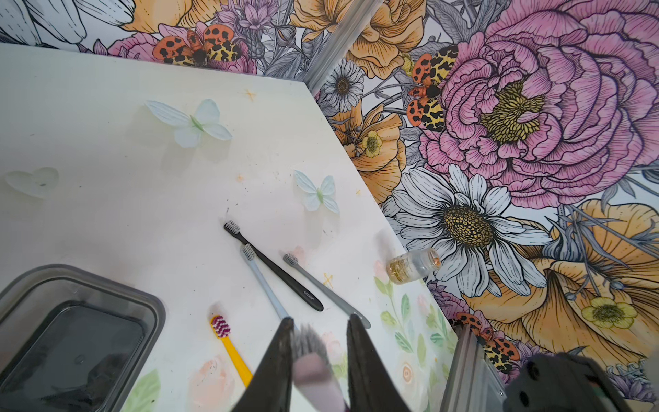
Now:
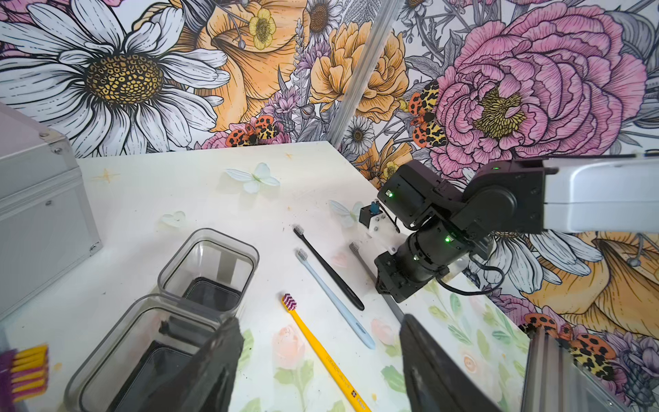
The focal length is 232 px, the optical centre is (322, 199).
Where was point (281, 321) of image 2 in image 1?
[207, 352]
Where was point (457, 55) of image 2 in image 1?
[493, 19]
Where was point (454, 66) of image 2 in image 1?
[485, 34]
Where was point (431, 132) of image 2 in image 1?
[430, 111]
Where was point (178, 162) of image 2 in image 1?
[60, 71]
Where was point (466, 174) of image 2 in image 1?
[451, 171]
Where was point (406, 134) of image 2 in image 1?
[400, 104]
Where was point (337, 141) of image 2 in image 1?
[316, 86]
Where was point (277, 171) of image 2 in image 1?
[230, 116]
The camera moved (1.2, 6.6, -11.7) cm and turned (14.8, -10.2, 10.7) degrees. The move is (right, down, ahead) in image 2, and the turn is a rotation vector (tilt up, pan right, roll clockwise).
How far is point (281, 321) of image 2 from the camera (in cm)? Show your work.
Same point in image 1: (207, 352)
Lens distortion: small, but non-square pixels can throw off triangulation
Estimated depth ≈ 33.0 cm
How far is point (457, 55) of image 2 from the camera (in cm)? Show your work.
Same point in image 1: (493, 19)
Lens distortion: small, but non-square pixels can throw off triangulation
Estimated depth ≈ 54.3 cm
